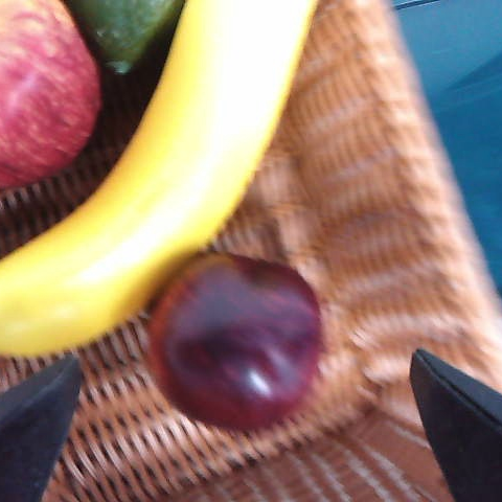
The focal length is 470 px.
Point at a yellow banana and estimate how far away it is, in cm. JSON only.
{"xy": [144, 198], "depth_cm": 15.5}
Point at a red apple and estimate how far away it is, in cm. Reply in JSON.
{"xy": [0, 95], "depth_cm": 13.2}
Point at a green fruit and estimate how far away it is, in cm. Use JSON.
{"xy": [119, 26], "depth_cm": 16.1}
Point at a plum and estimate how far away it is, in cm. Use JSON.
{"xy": [234, 341], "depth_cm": 13.7}
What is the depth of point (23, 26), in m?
0.132
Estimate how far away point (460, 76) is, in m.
0.225
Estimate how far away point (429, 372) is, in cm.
10.9
